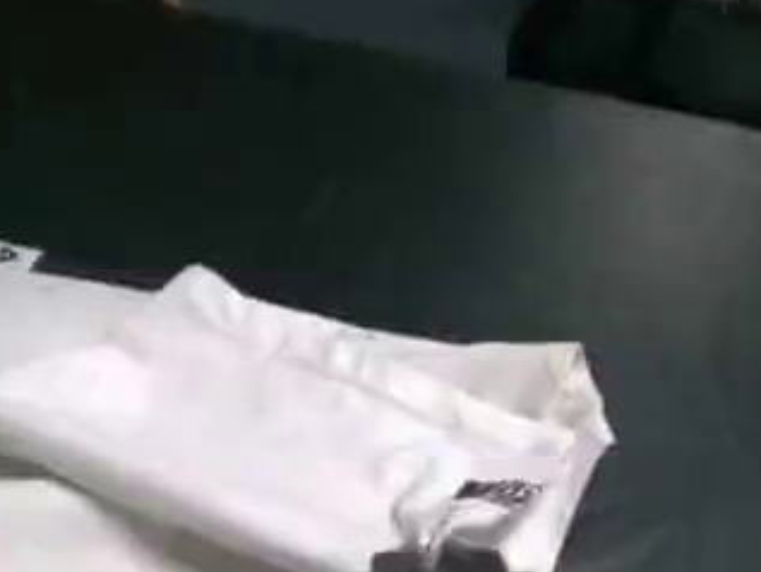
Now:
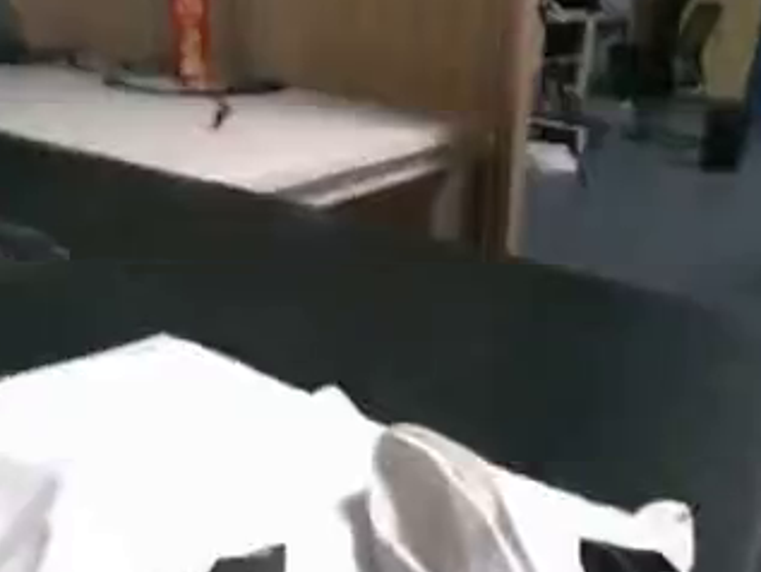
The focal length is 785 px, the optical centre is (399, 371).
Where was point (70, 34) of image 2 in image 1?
out of view
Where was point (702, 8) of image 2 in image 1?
out of view
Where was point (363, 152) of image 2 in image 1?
out of view
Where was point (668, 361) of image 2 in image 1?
[200, 85]
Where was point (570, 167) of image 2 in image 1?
out of view
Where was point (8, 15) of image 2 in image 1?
out of view
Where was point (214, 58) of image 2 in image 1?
out of view
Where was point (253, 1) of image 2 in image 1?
out of view
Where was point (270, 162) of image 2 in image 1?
out of view
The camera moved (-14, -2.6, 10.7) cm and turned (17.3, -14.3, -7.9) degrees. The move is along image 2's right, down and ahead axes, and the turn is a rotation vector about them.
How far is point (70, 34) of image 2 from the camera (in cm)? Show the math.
Same point in image 1: out of view, so can't triangulate
Depth ≈ 205.4 cm
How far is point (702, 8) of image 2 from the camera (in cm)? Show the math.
Same point in image 1: out of view, so can't triangulate
Depth ≈ 625.3 cm
